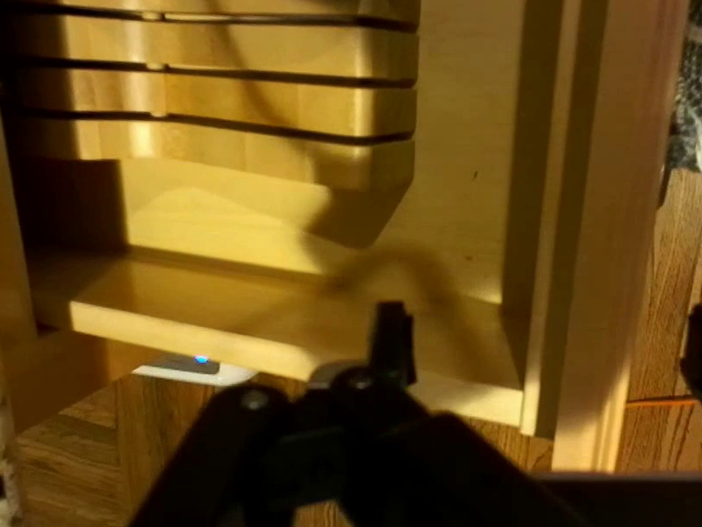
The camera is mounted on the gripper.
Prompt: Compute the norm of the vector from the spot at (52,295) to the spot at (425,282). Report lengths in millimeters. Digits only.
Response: 178

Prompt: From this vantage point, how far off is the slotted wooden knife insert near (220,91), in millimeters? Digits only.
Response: 301

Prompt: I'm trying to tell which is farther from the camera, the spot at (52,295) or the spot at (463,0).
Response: spot at (52,295)

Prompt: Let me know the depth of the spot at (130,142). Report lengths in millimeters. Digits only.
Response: 325

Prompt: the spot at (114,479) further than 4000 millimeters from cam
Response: no

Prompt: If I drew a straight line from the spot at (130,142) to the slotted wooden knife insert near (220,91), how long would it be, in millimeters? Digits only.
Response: 56

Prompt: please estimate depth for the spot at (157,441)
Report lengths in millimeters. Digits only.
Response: 1557

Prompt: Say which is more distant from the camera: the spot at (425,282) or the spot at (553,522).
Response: spot at (425,282)

